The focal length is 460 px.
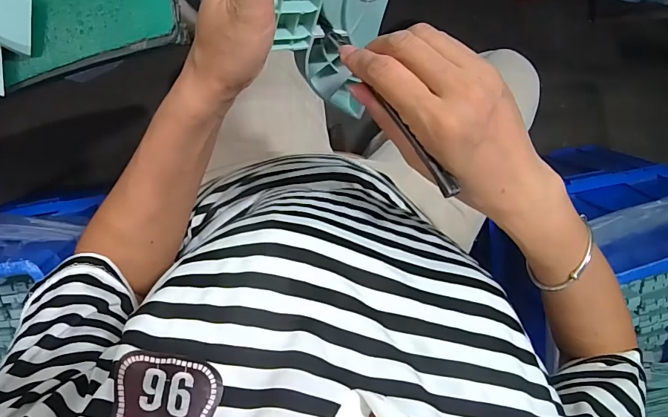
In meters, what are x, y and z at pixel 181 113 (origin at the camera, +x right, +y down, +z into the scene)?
(-0.090, -0.061, 0.265)

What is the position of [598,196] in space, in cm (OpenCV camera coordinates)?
(51.9, -4.9, 78.4)

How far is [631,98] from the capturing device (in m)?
1.113

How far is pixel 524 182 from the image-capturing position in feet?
0.841

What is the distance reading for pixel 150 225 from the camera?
0.315 meters

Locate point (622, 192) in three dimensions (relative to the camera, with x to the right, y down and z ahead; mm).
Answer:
(580, -63, 778)

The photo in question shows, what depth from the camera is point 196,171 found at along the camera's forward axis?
12.19 inches

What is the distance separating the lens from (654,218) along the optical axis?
56.9cm

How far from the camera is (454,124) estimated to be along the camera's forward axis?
0.752ft

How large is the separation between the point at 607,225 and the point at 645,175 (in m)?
0.376

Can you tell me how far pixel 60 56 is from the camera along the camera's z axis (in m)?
0.354

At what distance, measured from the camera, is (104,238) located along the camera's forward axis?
0.307 meters

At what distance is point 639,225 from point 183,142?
2.017 ft

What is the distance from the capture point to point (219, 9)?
0.737 feet
